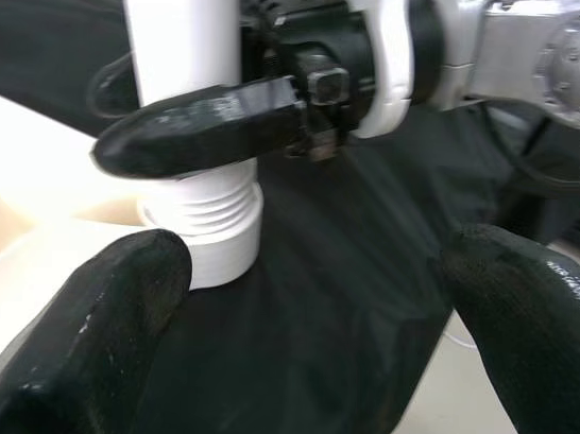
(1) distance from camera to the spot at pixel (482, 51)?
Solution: 0.182 m.
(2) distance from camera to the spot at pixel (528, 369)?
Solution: 0.073 m.
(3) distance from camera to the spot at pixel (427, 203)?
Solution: 0.265 m.
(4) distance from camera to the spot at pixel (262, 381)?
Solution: 0.174 m.
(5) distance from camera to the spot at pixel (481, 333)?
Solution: 0.087 m.
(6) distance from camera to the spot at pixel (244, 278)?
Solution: 0.211 m.
